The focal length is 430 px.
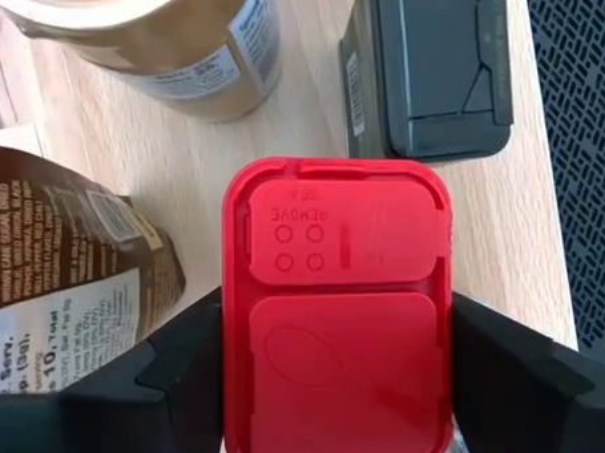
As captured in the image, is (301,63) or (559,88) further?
(559,88)

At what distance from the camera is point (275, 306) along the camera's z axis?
8.2cm

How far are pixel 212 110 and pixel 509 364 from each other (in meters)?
0.124

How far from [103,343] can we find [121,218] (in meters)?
0.044

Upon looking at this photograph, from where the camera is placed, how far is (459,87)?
0.102m

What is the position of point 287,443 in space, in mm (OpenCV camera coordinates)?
(-3, 41, 81)

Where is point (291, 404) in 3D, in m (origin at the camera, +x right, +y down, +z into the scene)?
(-0.002, 0.034, 0.082)

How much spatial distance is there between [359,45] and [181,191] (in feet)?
0.319

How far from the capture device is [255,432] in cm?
8.1

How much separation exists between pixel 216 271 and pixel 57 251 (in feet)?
0.292

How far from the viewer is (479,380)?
0.265ft

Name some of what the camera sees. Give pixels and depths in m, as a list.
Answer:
- red-topped tin (335, 314): 0.083 m

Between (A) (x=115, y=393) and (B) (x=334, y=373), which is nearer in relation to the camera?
(A) (x=115, y=393)

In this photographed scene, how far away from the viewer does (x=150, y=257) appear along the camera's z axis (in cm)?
15.7

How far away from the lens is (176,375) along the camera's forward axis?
6.2cm

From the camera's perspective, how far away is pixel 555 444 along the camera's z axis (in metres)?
0.061

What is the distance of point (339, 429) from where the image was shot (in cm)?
8.3

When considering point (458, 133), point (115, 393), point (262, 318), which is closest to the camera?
point (115, 393)
